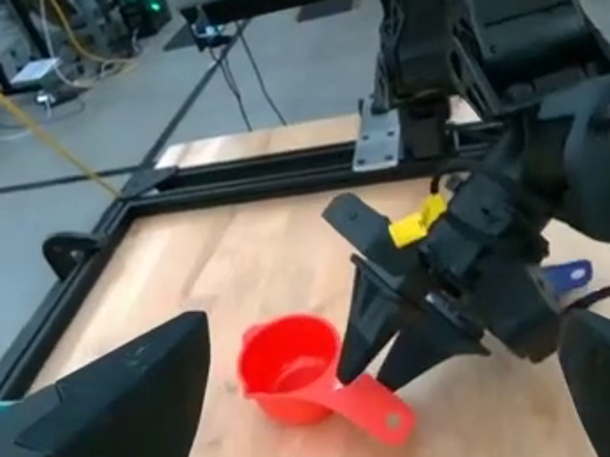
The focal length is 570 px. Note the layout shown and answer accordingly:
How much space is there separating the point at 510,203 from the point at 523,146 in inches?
1.27

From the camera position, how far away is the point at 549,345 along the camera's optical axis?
294 millimetres

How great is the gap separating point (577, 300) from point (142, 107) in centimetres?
348.8

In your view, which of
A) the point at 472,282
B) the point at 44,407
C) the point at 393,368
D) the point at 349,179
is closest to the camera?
the point at 44,407

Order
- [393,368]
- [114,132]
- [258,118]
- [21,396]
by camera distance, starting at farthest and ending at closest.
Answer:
[114,132], [258,118], [21,396], [393,368]

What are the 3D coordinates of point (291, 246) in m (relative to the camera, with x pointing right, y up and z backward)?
(-0.012, -0.018, -0.579)

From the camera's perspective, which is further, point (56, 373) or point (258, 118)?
point (258, 118)

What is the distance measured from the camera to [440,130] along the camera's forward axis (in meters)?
0.593

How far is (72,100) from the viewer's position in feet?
13.426

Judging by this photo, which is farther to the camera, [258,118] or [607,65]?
[258,118]

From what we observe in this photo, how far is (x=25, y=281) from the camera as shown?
7.737ft

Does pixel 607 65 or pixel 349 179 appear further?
pixel 349 179

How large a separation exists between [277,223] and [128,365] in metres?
0.536

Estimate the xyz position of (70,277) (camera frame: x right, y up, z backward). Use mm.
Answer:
(-246, -52, -611)

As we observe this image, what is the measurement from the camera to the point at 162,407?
0.085 m

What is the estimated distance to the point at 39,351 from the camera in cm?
53.9

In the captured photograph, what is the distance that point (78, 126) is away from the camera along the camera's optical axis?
11.943 feet

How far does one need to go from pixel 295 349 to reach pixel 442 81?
0.291 metres

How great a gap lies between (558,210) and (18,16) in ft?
15.937

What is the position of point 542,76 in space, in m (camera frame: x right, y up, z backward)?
(0.131, 0.084, -0.307)

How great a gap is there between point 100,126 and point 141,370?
3.714 meters

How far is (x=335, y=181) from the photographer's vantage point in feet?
2.074

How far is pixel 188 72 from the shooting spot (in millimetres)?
3894
